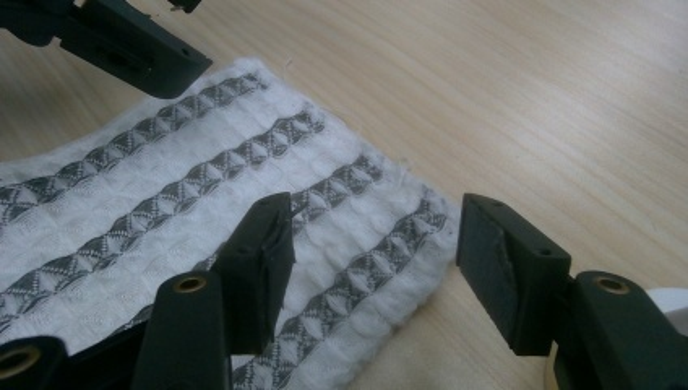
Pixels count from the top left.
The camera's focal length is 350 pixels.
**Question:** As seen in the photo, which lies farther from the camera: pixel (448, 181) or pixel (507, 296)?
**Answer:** Comparing how far pixel (448, 181) and pixel (507, 296) are from the camera, the farther is pixel (448, 181).

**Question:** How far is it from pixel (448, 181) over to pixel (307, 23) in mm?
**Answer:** The Euclidean distance from pixel (448, 181) to pixel (307, 23) measures 122 millimeters.

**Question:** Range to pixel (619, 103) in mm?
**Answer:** The z-distance from the camera to pixel (619, 103) is 183 millimeters.

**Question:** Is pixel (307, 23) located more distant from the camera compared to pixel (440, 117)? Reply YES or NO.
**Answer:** YES

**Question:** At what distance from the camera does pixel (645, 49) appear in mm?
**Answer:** Pixel (645, 49) lies at roughly 209 millimeters from the camera.

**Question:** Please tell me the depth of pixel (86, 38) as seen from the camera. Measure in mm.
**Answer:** Pixel (86, 38) is at a depth of 111 millimeters.

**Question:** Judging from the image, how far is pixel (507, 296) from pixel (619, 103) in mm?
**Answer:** The actual distance between pixel (507, 296) and pixel (619, 103) is close to 170 millimeters.

